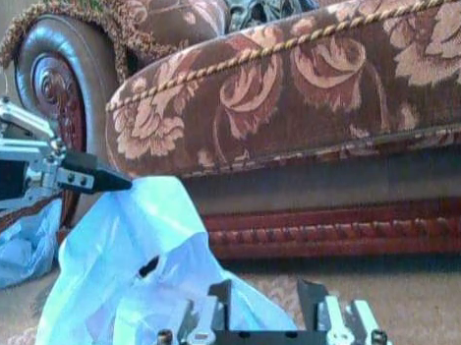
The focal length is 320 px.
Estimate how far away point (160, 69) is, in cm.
72.7
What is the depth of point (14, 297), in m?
1.06
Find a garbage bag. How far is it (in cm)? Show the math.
Location: (21, 254)
Edges: (11, 226), (39, 276)
Span in pixels = sqrt((39 - 11)**2 + (276 - 226)**2) = 57 px
Actual span ~ 20.5 cm
Depth = focal length * actual span / span in pixels = 320 * 20.5 / 57 = 115.1 cm
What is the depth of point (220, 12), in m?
1.17
